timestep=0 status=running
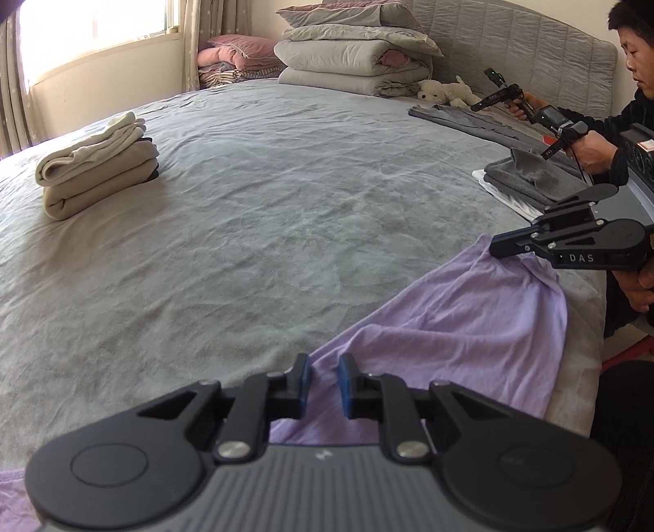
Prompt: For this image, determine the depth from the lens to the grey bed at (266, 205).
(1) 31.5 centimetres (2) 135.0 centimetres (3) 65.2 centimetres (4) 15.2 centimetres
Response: (1)

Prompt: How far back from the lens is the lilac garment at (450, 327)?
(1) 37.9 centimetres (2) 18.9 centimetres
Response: (2)

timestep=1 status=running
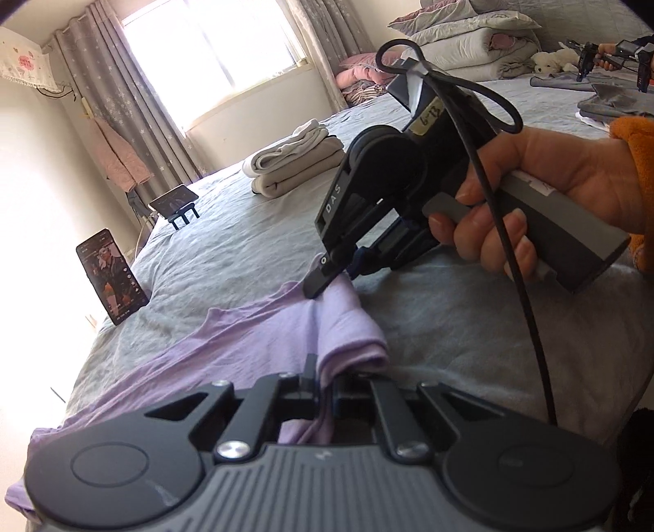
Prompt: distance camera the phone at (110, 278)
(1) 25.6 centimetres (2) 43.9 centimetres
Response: (2)

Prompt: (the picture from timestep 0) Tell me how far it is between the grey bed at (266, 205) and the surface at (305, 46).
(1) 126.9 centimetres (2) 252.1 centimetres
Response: (1)

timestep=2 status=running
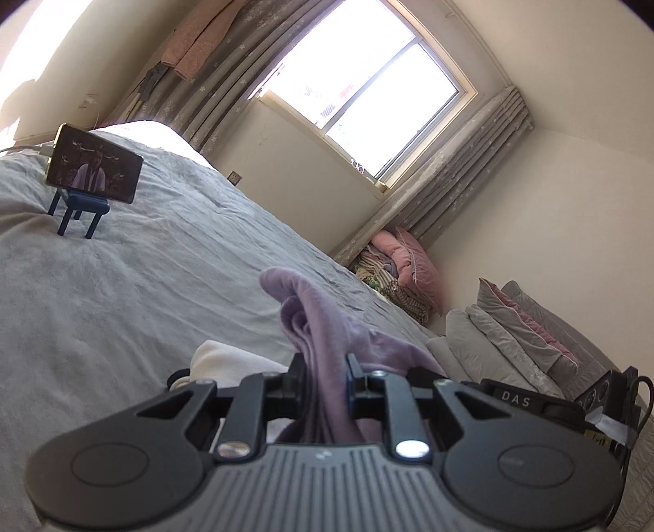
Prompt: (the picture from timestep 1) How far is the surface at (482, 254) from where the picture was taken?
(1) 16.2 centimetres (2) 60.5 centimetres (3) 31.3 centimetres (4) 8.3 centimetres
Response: (1)

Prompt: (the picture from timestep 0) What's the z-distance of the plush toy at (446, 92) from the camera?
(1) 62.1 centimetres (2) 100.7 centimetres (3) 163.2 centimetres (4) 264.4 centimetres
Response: (2)

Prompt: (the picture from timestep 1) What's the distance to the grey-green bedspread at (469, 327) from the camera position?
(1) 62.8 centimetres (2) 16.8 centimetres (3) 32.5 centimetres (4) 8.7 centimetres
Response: (2)

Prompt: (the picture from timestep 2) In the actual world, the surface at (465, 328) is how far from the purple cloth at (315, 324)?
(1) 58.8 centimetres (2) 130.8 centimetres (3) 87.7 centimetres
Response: (2)

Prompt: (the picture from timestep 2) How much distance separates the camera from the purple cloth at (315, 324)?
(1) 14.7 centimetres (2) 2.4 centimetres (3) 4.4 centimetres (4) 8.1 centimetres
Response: (1)

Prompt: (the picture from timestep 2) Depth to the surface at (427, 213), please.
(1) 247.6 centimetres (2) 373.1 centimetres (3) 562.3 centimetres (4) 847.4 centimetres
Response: (1)

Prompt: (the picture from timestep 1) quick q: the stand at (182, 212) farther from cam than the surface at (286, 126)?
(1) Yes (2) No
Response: (2)

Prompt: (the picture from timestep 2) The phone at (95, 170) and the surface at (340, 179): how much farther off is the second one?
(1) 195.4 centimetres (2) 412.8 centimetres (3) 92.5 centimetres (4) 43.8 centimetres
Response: (1)

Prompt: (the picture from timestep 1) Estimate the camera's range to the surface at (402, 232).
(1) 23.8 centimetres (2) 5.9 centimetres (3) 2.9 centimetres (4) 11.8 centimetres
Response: (1)

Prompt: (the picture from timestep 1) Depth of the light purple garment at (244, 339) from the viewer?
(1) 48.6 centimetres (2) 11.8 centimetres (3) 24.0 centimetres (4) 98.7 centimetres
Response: (3)

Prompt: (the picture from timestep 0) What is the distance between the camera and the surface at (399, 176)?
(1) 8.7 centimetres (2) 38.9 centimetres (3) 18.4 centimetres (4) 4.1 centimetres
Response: (2)

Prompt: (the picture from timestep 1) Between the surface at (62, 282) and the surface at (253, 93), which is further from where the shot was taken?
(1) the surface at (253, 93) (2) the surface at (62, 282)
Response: (1)

